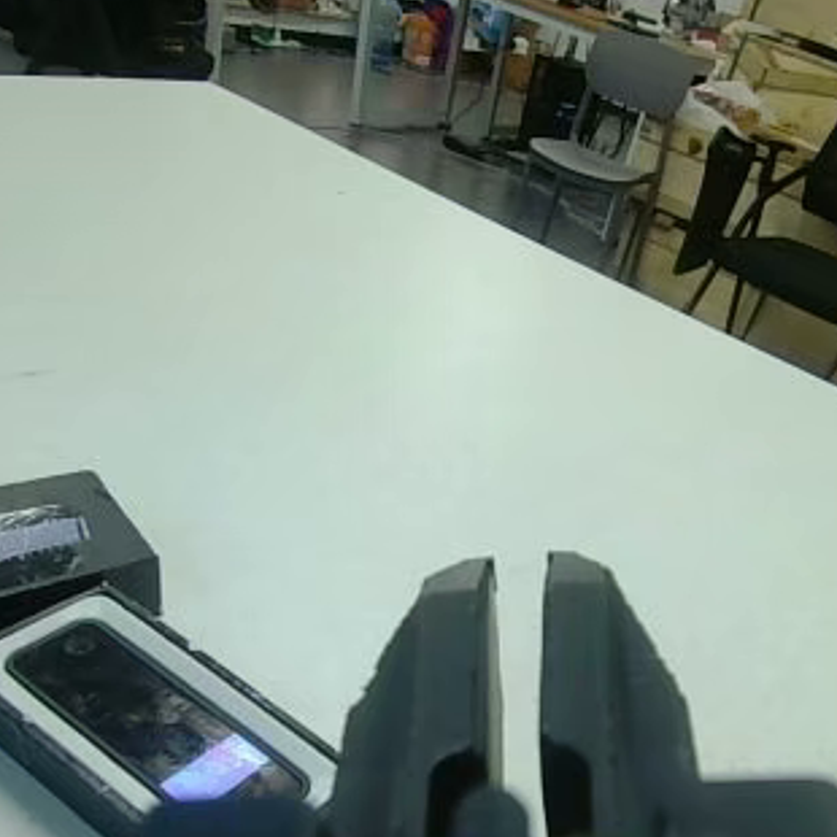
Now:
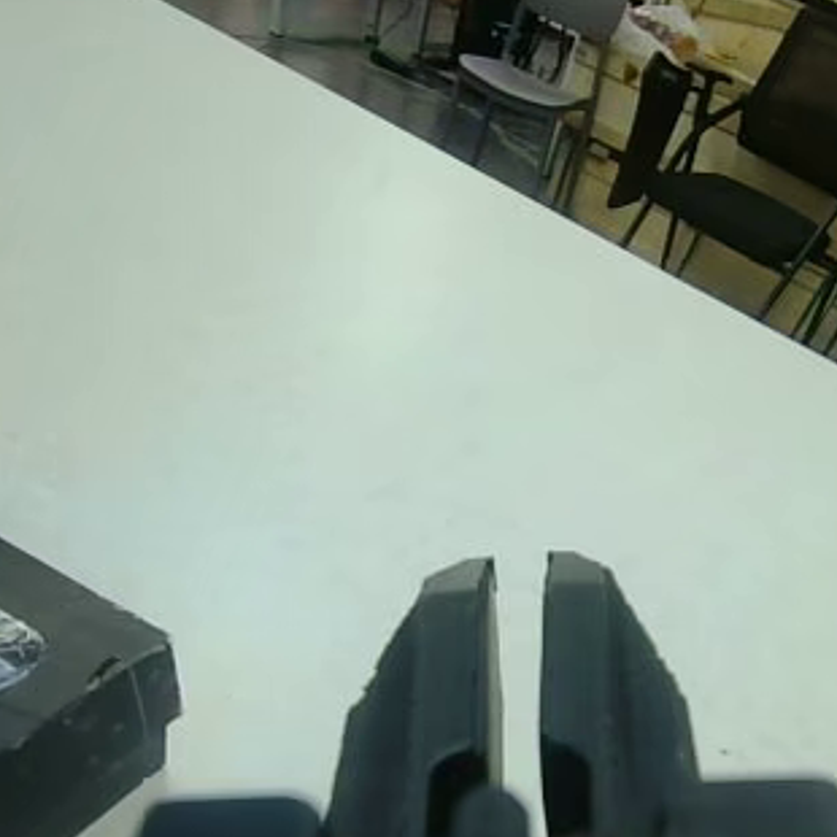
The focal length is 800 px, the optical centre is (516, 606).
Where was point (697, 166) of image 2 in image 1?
[762, 230]
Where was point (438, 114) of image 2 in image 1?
[507, 192]
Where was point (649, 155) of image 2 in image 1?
[714, 222]
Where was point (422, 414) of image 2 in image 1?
[544, 493]
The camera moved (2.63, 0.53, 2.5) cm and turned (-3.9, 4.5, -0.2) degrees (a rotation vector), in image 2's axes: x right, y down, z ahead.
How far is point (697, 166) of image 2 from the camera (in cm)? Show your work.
In image 1: (762, 230)
Lens distortion: small
With the camera's turn undone = (762, 230) rotated by (3.9, -4.5, 0.2) degrees = (703, 171)
Parallax in x = 703 - 697 = 6 px, too small to triangulate
Estimated depth ≈ 259.9 cm
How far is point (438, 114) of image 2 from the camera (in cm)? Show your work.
In image 1: (507, 192)
Lens distortion: small
With the camera's turn undone = (507, 192) rotated by (3.9, -4.5, 0.2) degrees = (444, 118)
Parallax in x = 444 - 438 = 6 px, too small to triangulate
Estimated depth ≈ 352.8 cm
